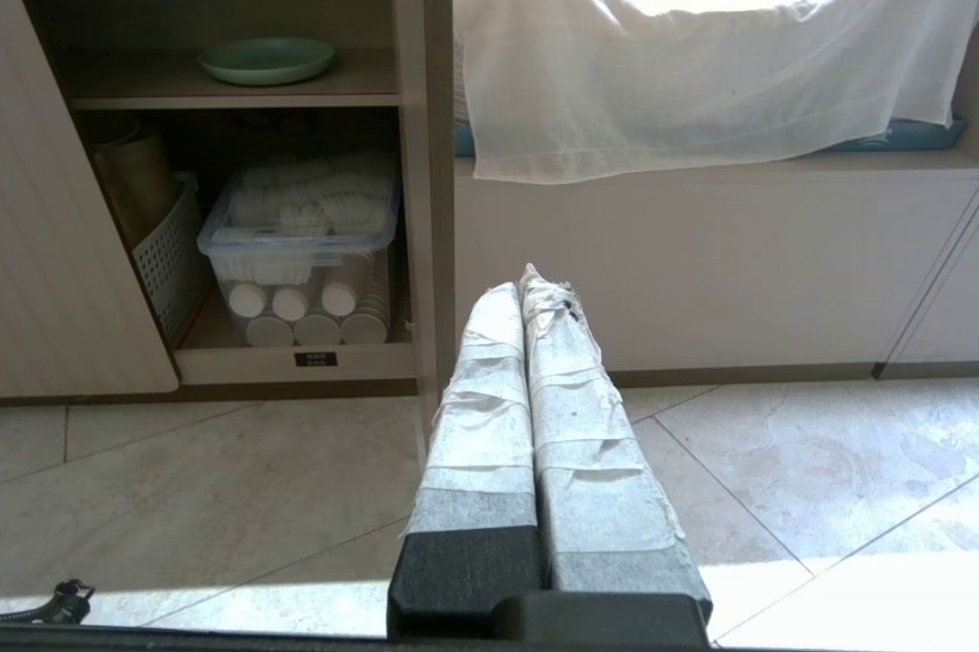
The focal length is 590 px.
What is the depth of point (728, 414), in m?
1.021
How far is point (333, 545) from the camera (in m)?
0.816
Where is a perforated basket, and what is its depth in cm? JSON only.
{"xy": [168, 260], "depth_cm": 99.9}
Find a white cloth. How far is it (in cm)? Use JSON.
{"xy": [622, 85], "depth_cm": 78.4}
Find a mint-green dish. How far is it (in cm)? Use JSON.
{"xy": [241, 69], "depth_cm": 88.2}
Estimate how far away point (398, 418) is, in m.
1.005
